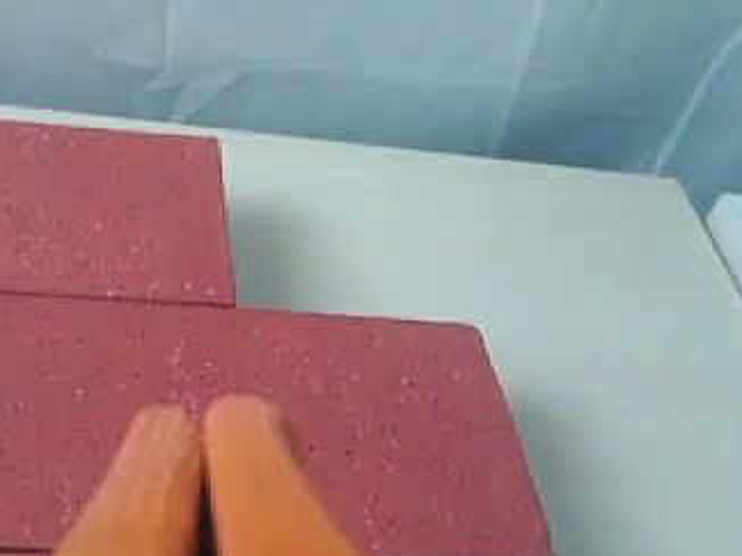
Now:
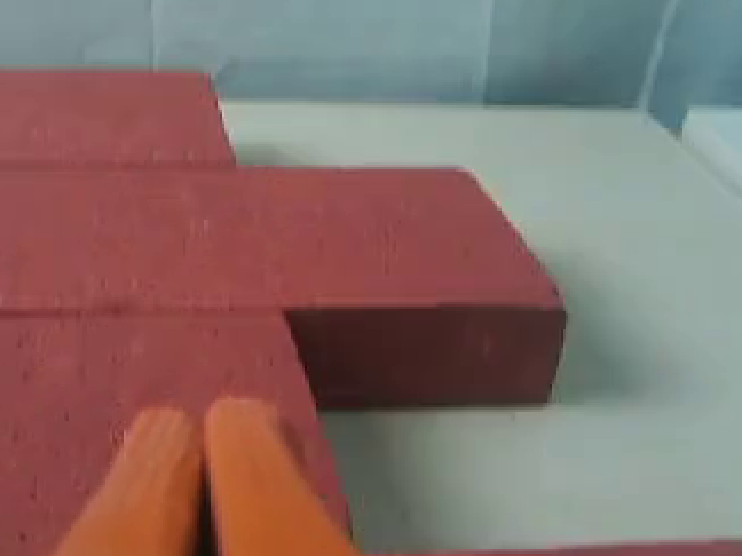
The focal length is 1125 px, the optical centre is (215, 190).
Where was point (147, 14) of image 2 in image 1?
[163, 20]
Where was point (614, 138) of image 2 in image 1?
[637, 219]
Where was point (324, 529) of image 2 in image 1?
on the gripper
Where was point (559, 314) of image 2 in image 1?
out of view
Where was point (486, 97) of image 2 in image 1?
[512, 129]
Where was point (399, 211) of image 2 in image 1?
[398, 395]
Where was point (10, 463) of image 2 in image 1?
out of view
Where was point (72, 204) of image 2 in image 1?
[56, 363]
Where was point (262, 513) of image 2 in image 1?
on the gripper
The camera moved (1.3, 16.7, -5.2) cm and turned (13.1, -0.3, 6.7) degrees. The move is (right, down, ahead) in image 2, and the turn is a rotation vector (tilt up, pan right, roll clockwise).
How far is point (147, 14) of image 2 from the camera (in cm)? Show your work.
In image 1: (163, 20)
Lens distortion: small
Without the rotation = (163, 20) rotated by (-13.1, 0.3, -6.7) degrees = (165, 285)
Parallax in y = 285 - 14 = 271 px
Pixels from centre = 285 - 190 = 95 px
Depth = (focal length · move down - pixels from centre · move ahead) / parallax = (1125 · 16.7 - 95 · (-5.2)) / 271 = (18787.5 - (-494)) / 271 = 19281.5 / 271 = 71.1 cm
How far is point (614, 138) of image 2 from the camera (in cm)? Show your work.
In image 1: (637, 219)
Lens distortion: small
Without the rotation = (637, 219) rotated by (-13.1, 0.3, -6.7) degrees = (671, 430)
Parallax in y = 430 - 138 = 292 px
Pixels from centre = 430 - 190 = 240 px
Depth = (focal length · move down - pixels from centre · move ahead) / parallax = (1125 · 16.7 - 240 · (-5.2)) / 292 = (18787.5 - (-1248)) / 292 = 20035.5 / 292 = 68.6 cm
